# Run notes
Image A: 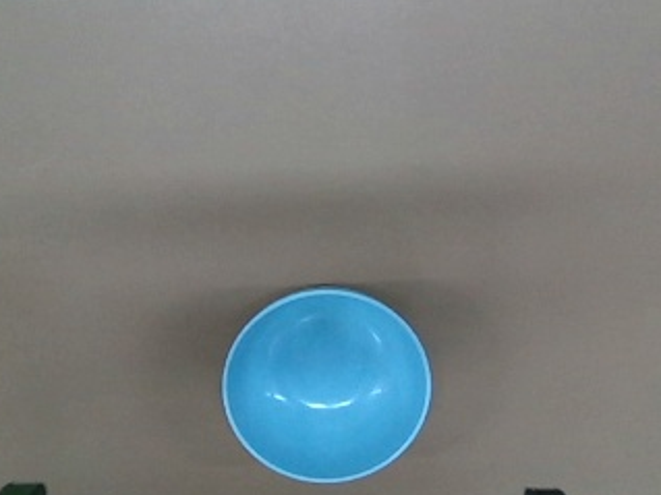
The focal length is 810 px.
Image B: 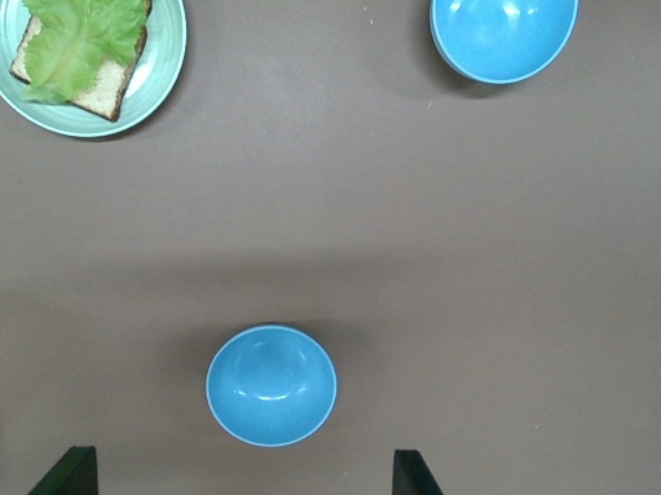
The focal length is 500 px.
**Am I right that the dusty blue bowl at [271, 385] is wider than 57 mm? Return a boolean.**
true

